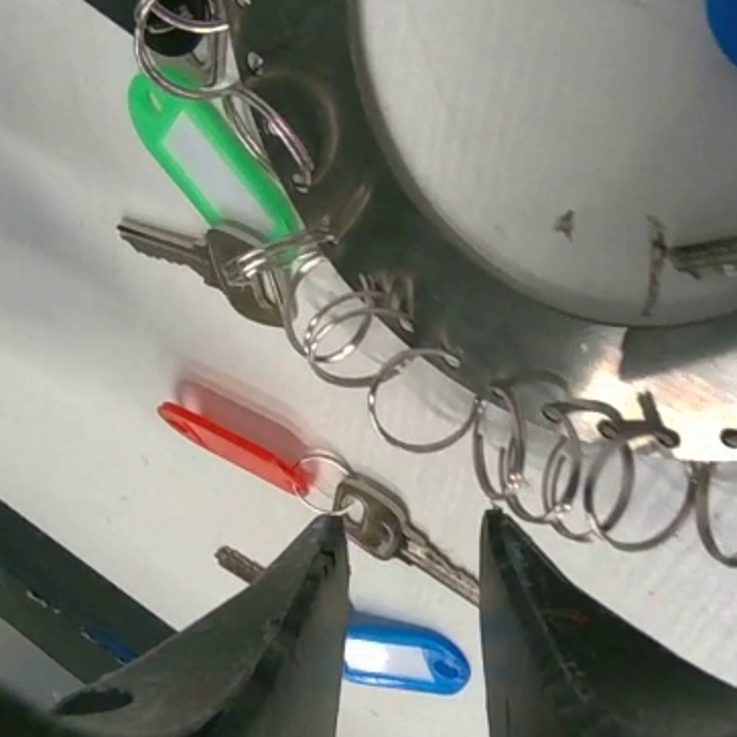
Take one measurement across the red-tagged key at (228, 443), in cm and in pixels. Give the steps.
Physical span ≈ 4.7 cm
Opposite edges: (159, 409), (310, 484)
Span in the image = √((310 − 159)² + (484 − 409)²) = 169 px
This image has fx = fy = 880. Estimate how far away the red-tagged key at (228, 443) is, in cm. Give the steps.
Depth = focal length × physical span / span in the image = 880 × 4.7 / 169 = 24.5 cm
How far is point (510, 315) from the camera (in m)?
0.165
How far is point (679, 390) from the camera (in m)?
0.155
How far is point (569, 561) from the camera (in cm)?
19.6
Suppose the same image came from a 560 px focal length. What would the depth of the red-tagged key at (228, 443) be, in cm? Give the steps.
Depth = focal length × physical span / span in the image = 560 × 4.7 / 169 = 15.6 cm
